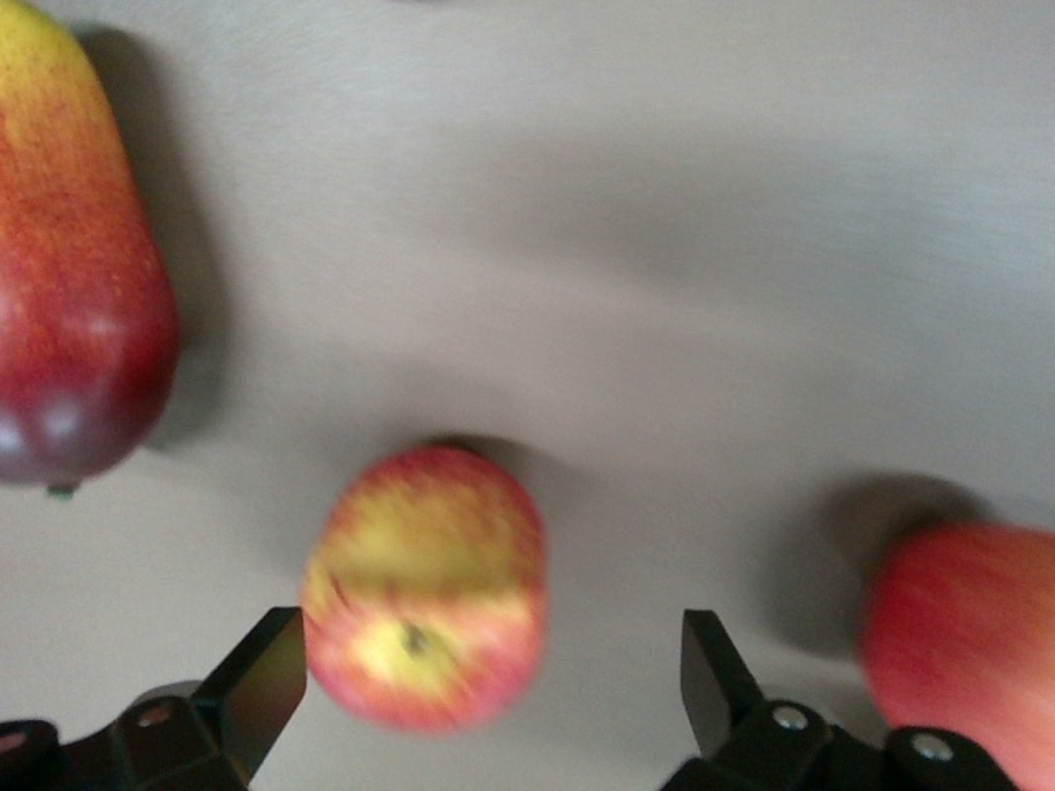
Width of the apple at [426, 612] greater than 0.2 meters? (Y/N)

N.

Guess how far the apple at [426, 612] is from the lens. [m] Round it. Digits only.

0.16

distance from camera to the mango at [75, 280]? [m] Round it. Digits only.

0.15

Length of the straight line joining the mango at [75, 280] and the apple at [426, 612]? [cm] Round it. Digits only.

11

